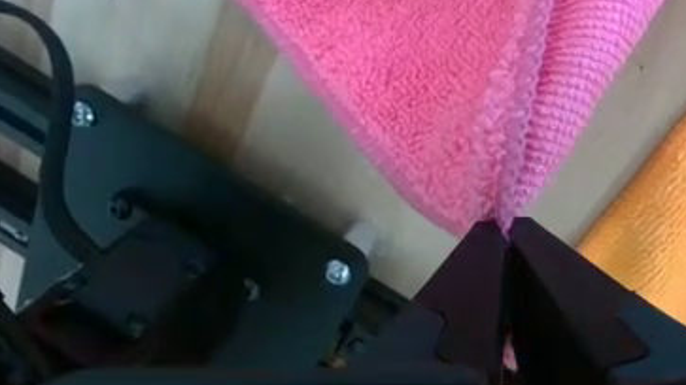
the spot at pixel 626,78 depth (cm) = 17.4
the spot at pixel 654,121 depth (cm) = 17.6
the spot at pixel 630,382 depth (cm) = 5.3
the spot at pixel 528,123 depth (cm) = 11.3
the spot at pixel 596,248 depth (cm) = 19.9
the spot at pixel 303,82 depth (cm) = 21.8
